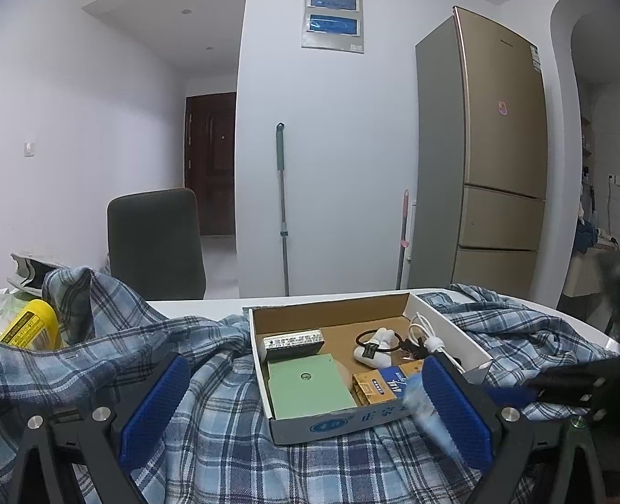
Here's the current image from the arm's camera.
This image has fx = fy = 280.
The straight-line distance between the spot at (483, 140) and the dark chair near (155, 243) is 131 cm.
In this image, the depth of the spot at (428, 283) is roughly 129 cm.
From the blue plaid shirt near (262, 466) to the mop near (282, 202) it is 129 cm.
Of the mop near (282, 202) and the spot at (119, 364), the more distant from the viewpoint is the mop near (282, 202).
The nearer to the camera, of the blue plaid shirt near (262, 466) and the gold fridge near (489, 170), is the blue plaid shirt.
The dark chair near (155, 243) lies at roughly 91 cm from the camera.
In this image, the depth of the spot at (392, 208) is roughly 145 cm.
